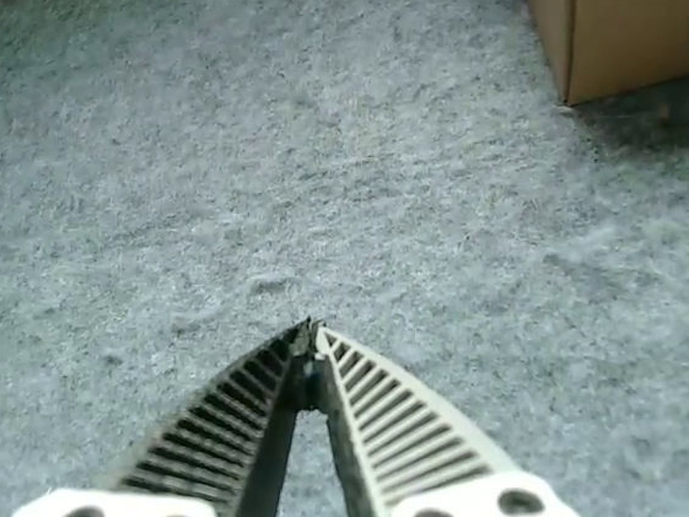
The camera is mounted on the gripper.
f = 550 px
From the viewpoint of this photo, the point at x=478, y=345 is 162mm away.
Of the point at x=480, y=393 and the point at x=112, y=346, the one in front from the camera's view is the point at x=480, y=393.
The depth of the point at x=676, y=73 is 172mm.
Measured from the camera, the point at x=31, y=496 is 192mm away.
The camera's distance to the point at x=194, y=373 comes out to 190mm.
